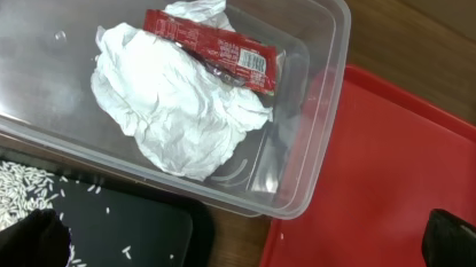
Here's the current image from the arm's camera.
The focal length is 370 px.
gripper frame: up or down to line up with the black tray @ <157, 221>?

down

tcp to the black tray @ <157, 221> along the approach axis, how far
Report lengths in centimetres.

16.6cm

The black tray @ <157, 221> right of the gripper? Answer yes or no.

no

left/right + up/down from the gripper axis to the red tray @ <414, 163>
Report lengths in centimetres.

19.1cm right, then 18.0cm down

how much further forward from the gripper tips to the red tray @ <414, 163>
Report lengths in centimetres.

27.5cm

